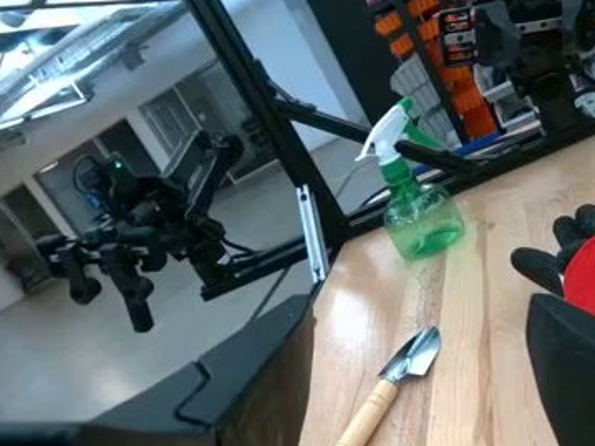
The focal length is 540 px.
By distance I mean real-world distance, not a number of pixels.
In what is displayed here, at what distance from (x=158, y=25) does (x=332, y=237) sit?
496.3 cm

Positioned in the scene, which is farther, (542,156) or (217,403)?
(542,156)

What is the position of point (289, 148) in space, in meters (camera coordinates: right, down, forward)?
(-0.009, -0.109, 0.791)

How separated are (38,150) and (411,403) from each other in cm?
541.6

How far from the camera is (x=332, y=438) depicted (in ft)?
1.364

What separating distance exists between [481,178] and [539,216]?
0.617ft

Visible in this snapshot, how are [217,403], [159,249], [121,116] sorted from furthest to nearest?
[121,116] > [159,249] > [217,403]

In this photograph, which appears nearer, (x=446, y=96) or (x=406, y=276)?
(x=406, y=276)

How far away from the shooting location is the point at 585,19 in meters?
0.472

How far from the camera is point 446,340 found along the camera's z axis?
1.459ft

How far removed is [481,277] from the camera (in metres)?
0.505

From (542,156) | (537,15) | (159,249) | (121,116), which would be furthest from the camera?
(121,116)

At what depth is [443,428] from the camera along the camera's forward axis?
354 mm

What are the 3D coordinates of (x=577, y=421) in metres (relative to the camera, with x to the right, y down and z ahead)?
(0.045, 0.032, 0.080)

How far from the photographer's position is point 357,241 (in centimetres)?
81.5

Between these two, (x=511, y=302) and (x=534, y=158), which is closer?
(x=511, y=302)

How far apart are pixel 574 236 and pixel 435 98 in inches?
100.70

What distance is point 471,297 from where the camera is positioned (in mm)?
481

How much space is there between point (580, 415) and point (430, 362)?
14.21 inches

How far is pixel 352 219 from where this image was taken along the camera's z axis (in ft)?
2.803

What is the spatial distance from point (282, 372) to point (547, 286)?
35.3 centimetres

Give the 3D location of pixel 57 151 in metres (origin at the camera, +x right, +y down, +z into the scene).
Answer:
(-2.178, -0.656, 5.217)

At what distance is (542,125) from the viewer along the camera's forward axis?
68.3 cm
